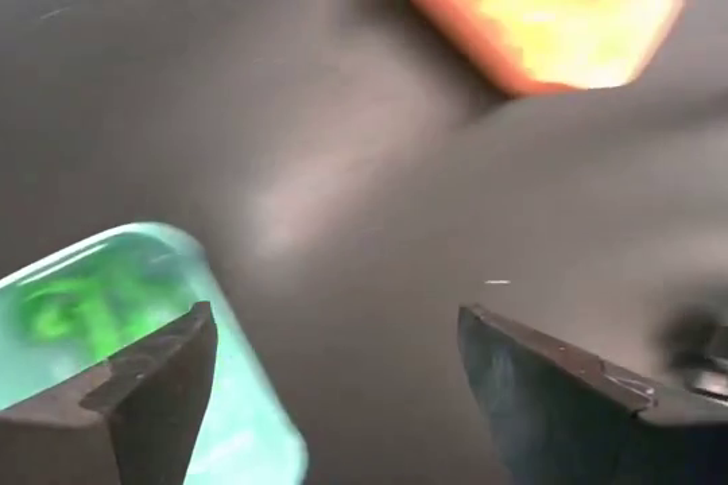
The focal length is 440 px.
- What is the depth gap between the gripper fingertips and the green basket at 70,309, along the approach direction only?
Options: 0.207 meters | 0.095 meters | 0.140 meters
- 0.095 meters
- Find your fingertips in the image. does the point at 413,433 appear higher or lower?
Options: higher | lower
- lower
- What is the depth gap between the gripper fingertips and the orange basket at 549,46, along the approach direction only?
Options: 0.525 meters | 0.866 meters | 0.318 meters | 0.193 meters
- 0.193 meters
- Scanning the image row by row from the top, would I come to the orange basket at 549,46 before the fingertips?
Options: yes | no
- yes
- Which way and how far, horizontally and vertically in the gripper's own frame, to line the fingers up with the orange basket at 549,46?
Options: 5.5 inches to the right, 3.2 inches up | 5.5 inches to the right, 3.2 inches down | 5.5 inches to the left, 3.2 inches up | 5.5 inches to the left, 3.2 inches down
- 5.5 inches to the right, 3.2 inches up
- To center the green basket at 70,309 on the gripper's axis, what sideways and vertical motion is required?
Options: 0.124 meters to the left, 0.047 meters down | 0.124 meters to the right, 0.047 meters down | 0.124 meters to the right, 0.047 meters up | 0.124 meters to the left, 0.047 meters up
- 0.124 meters to the left, 0.047 meters down
